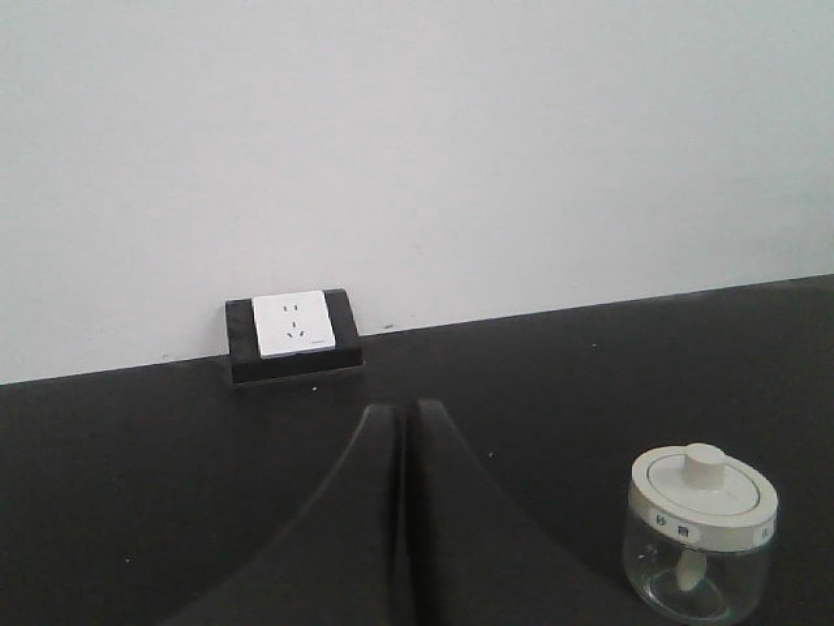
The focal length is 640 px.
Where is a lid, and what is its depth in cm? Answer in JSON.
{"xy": [699, 496], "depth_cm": 37.6}
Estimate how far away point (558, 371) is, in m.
0.735
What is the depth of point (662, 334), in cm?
83.1
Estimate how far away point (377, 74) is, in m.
0.750
